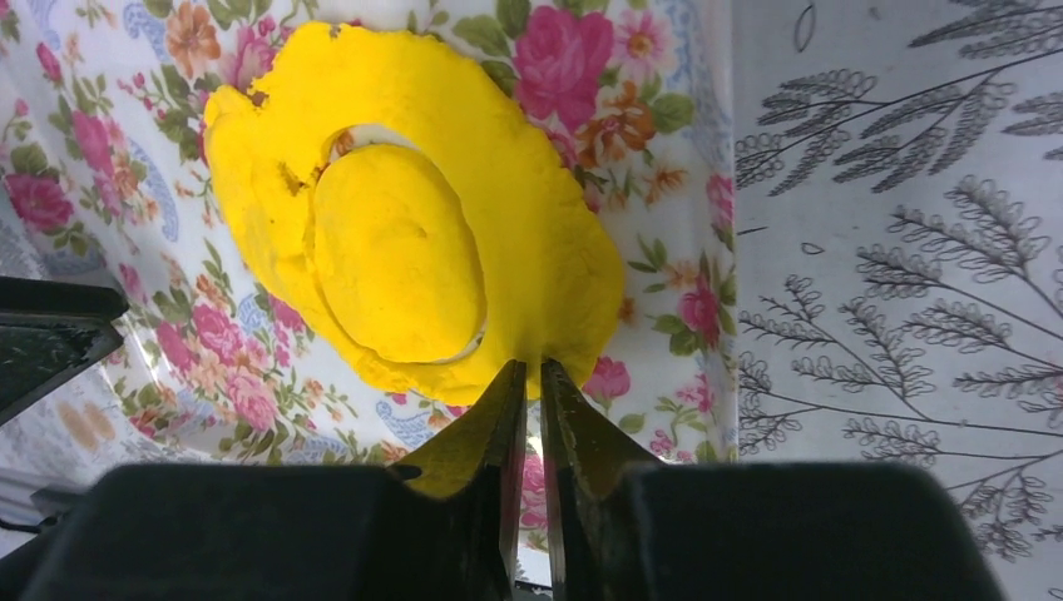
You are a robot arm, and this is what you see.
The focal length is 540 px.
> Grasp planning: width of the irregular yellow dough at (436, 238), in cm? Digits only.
12.2
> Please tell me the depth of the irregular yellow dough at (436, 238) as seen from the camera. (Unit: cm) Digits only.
14.4
